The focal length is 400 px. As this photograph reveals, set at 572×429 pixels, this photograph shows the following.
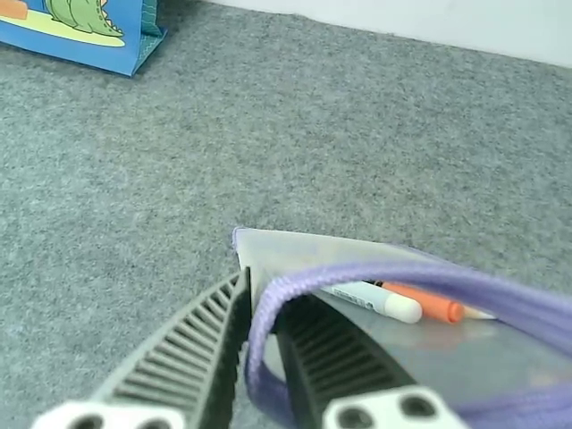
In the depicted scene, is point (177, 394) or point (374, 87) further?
point (374, 87)

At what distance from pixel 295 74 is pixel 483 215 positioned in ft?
0.721

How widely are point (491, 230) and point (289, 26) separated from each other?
0.296m

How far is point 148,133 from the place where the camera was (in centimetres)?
35.5

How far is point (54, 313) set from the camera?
10.68 inches

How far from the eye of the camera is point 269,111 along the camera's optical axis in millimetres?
377

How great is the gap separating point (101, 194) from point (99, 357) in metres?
0.127

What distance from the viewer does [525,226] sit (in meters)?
0.326

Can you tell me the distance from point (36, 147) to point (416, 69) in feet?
1.203

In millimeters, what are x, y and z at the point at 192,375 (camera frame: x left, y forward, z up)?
(20, 88, -35)

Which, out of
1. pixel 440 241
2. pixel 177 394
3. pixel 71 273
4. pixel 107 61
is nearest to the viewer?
pixel 177 394

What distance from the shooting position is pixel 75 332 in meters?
0.266

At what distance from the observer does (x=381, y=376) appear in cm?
8.6

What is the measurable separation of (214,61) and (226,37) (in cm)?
3.9

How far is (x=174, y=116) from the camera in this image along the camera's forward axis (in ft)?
1.205

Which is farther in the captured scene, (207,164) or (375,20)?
(375,20)

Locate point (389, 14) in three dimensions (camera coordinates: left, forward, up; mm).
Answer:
(-114, 438, 216)

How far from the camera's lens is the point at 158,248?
0.299 metres

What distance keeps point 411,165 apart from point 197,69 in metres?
0.226

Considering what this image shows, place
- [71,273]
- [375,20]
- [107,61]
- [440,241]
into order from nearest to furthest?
[71,273]
[440,241]
[107,61]
[375,20]

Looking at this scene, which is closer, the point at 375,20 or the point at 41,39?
the point at 41,39

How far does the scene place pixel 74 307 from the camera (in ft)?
0.899

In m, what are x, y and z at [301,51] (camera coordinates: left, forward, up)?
(-0.018, 0.424, 0.171)
